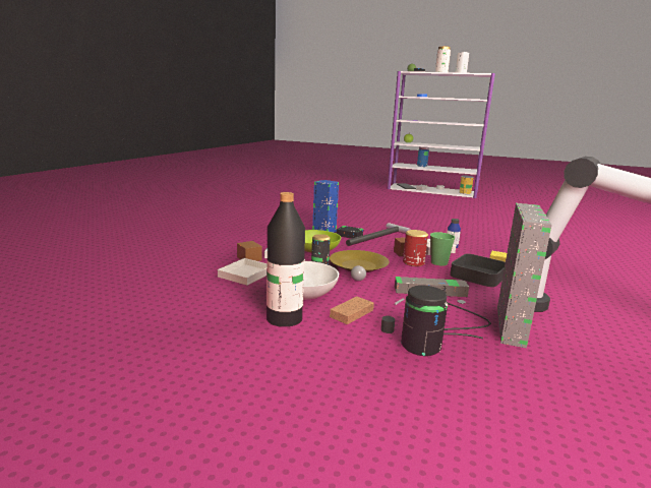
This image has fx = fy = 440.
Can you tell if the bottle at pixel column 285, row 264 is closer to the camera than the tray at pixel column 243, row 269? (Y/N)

Y.

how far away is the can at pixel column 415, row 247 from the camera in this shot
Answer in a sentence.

That's 146 cm.

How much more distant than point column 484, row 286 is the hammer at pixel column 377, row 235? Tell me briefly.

About 43 cm further away.

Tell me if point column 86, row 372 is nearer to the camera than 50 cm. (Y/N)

N.

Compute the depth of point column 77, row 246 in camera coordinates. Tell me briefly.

Maybe 153 cm.

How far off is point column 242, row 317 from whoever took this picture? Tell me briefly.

About 108 cm.

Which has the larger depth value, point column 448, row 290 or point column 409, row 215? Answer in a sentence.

Point column 409, row 215 sits farther back.

